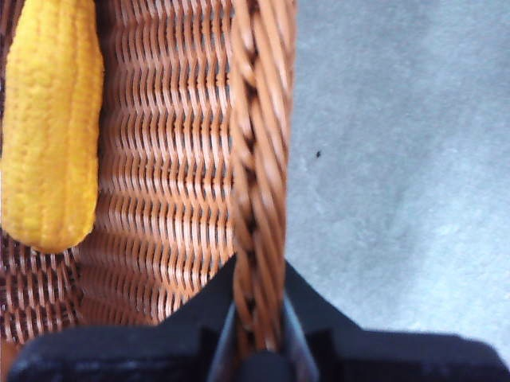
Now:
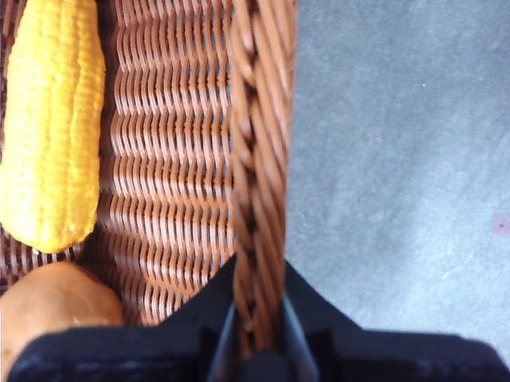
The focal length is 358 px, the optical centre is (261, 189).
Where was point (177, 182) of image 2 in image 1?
moved
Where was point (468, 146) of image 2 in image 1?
out of view
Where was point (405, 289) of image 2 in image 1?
[464, 306]
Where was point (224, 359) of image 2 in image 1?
on the gripper
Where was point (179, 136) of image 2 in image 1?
moved
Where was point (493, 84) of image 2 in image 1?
out of view
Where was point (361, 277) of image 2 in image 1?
[419, 290]
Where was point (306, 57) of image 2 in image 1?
[386, 60]
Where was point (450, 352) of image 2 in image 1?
on the gripper
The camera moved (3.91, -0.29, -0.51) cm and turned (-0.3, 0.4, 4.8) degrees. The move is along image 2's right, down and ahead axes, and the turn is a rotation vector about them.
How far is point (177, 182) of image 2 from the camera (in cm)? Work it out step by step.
Same point in image 1: it moved, so can't triangulate
Depth by eye ≈ 18.1 cm
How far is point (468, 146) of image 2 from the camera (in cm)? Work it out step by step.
Same point in image 1: out of view, so can't triangulate
Depth by eye ≈ 21.4 cm
